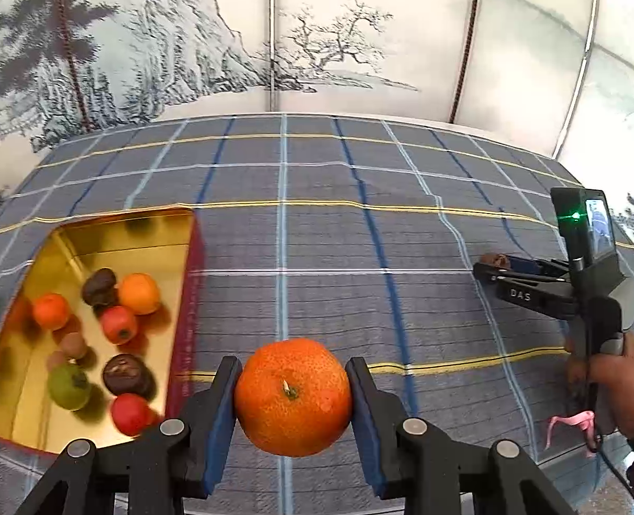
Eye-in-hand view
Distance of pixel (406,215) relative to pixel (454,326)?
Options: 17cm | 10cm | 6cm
17cm
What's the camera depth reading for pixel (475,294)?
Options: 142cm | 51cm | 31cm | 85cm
31cm
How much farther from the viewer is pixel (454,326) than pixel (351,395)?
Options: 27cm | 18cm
18cm
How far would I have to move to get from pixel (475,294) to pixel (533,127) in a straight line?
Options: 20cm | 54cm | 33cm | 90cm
90cm
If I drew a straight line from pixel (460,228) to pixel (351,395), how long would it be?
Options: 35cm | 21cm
35cm
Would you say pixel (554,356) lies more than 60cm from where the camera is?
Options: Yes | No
No
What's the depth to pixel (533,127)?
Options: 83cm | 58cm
83cm
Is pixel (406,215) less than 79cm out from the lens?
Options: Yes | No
Yes
